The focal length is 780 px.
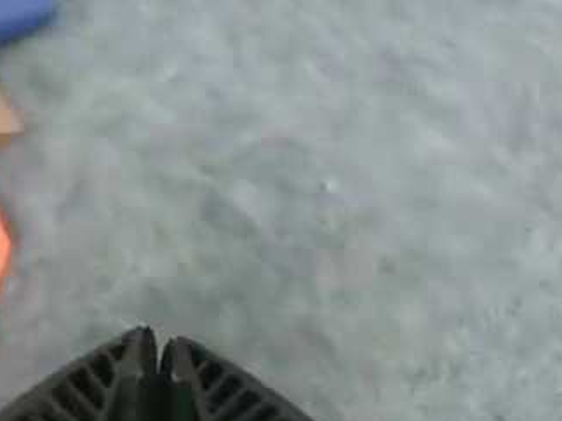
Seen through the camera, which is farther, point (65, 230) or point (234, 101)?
point (234, 101)

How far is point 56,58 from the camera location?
19.6cm

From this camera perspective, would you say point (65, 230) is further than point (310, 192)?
No

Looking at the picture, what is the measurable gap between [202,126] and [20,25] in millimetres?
55

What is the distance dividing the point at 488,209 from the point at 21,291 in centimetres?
15.7

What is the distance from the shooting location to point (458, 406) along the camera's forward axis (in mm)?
239

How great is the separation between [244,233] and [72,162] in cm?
5.1

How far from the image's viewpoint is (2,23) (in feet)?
0.591

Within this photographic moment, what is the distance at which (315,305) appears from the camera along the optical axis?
0.723 ft

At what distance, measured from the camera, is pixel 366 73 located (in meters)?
0.252

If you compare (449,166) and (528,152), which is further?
(528,152)

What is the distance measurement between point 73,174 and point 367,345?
0.096 metres

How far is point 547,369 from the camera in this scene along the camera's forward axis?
26.3 cm

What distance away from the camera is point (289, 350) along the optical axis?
0.212 meters

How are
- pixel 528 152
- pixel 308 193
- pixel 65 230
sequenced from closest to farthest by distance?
pixel 65 230, pixel 308 193, pixel 528 152

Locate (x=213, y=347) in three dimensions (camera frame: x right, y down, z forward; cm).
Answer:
(-1.7, 3.5, 20.0)

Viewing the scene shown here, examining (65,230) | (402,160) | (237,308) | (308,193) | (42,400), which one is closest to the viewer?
(42,400)

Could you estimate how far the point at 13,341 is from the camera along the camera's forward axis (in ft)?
0.567

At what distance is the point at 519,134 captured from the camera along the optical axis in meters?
0.285

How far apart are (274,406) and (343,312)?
0.118 metres

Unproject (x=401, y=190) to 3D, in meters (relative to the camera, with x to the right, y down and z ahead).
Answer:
(0.037, -0.006, 0.248)

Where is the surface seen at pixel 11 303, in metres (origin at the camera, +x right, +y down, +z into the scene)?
(-0.061, 0.021, 0.175)

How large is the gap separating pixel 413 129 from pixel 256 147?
0.061 meters
